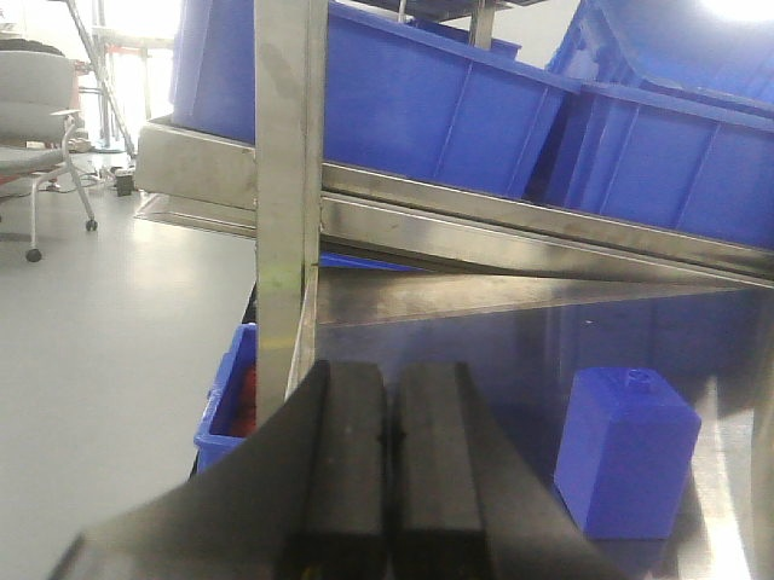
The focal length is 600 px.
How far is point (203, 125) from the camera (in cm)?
65.6
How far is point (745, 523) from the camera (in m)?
0.309
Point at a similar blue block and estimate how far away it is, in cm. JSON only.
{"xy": [630, 434], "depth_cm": 27.8}
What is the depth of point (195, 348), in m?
1.819
